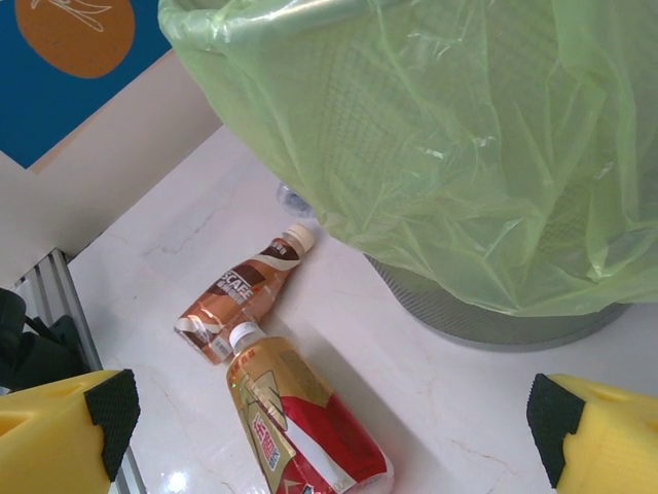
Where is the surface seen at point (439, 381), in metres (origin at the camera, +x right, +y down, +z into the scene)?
(0.086, 0.102, 0.307)

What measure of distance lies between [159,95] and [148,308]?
0.415 m

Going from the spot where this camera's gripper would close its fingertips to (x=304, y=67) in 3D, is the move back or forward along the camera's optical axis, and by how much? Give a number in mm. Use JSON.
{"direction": "forward", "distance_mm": 20}

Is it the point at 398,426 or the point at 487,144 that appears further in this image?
the point at 398,426

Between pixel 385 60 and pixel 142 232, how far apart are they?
60.8 centimetres

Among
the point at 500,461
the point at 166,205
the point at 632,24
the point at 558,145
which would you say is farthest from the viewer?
the point at 166,205

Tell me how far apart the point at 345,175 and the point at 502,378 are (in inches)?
8.52

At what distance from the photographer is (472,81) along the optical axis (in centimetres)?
9.9

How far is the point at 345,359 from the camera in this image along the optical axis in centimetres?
35.2

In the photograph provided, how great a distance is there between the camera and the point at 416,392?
0.309 meters

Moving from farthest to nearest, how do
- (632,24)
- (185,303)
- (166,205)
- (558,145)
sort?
1. (166,205)
2. (185,303)
3. (558,145)
4. (632,24)

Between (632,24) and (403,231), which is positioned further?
(403,231)

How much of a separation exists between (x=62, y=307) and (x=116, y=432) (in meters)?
0.622

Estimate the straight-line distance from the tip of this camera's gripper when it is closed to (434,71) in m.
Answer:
0.081

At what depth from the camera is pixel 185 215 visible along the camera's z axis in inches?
23.70

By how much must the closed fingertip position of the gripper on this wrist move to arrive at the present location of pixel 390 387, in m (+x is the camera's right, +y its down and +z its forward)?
(0.049, 0.078, 0.227)

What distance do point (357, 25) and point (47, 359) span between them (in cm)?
52.6

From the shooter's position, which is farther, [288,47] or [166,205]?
[166,205]

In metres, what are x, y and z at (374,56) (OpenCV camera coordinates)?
(0.012, -0.049, 0.103)

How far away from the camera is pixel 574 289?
16.9 cm

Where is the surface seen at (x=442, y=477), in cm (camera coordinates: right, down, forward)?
(7.8, 15.5, 27.0)

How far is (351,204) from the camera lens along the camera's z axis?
0.581 feet

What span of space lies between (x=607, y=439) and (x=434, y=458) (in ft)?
0.785

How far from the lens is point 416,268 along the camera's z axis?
0.205 metres

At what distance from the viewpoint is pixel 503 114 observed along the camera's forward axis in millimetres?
109

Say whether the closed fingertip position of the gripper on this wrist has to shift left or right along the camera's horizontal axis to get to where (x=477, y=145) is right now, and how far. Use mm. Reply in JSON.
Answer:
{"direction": "right", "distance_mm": 42}

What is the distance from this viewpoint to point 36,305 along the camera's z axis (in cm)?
63.3
